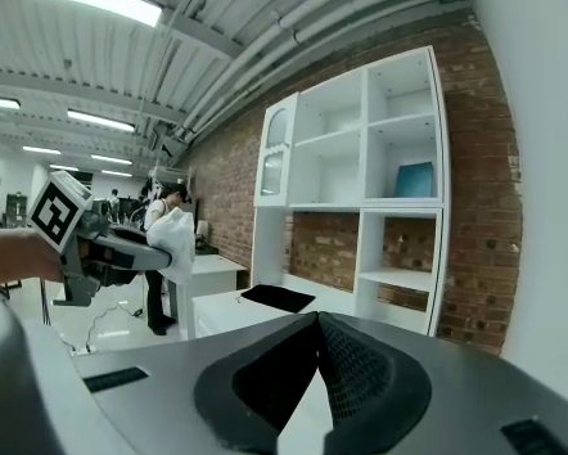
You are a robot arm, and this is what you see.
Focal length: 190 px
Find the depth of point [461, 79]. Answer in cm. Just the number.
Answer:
56.1
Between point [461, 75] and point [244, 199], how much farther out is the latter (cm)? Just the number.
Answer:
137.4
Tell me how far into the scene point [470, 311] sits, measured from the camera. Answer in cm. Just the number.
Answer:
56.9
